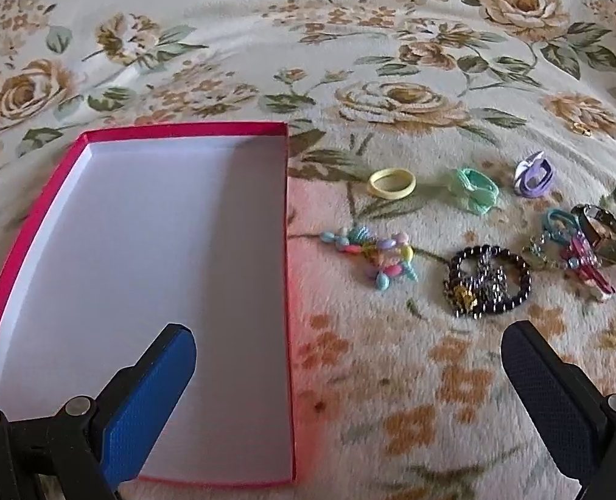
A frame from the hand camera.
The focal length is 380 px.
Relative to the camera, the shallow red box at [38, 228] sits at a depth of 27.5 centimetres.
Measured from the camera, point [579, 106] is 43.4 centimetres away.
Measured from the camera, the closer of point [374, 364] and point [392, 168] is point [374, 364].
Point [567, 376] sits 7.0 centimetres from the camera.
